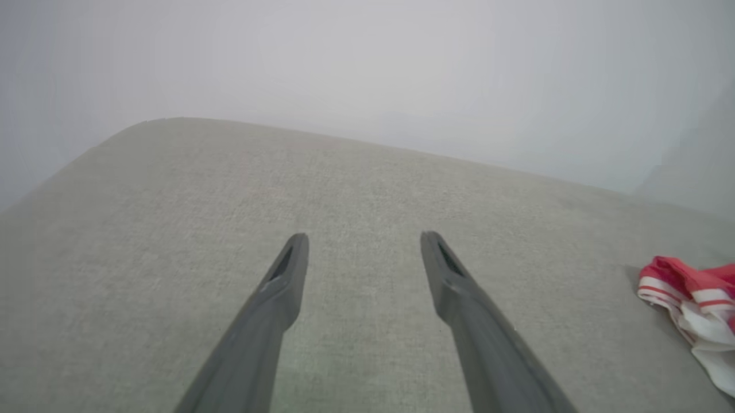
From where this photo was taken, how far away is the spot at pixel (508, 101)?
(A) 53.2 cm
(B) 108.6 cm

(A)

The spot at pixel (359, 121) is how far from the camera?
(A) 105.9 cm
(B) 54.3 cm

(B)

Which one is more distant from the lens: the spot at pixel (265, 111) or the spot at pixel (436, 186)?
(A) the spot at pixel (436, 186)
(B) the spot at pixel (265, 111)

(B)

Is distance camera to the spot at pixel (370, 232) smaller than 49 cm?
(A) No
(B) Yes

(B)

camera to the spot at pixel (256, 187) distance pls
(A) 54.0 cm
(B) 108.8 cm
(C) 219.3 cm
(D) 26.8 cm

(D)

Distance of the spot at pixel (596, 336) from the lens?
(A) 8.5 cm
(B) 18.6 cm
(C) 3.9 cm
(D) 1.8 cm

(B)

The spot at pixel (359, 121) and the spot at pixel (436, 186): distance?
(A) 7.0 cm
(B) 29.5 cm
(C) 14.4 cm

(B)

